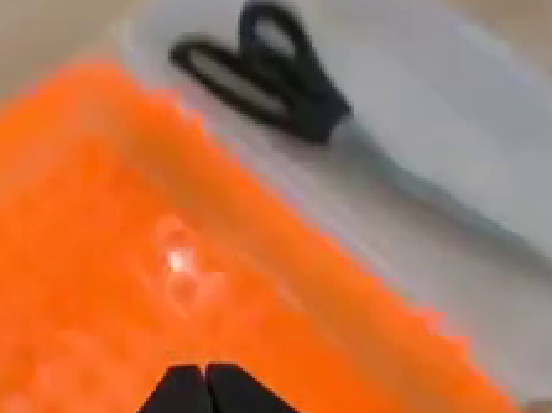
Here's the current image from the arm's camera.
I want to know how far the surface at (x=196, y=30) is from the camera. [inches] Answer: 14.5 inches
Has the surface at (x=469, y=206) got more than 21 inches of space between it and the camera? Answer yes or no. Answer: no
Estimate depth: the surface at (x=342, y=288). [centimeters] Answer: 29.9 centimeters
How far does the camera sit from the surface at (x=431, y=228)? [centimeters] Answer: 35.4 centimeters
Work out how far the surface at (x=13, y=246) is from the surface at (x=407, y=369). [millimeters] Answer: 150 millimeters
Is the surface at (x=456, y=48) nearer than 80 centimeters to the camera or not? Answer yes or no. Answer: yes
